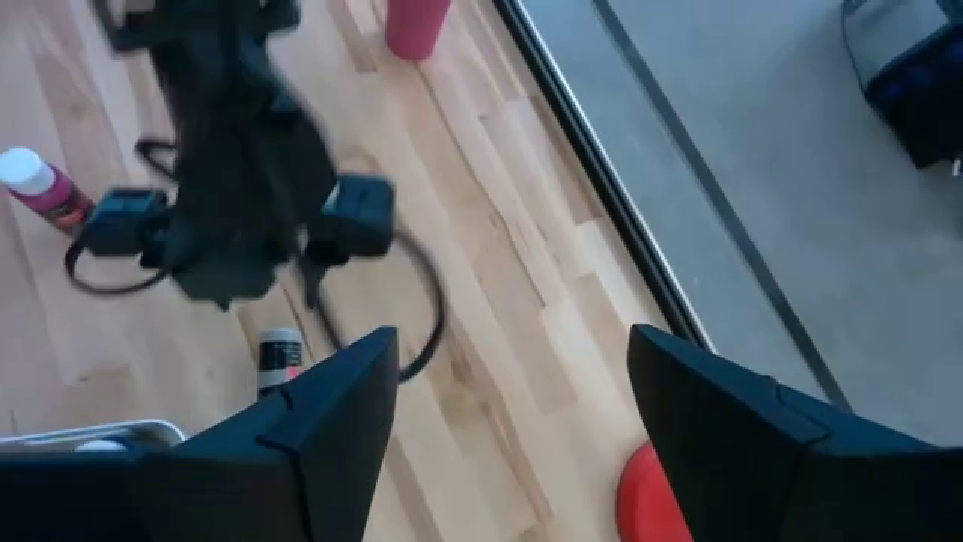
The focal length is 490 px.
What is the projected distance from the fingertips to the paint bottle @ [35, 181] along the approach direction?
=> 0.238 m
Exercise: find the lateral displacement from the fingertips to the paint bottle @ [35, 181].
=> 0.318 m to the left
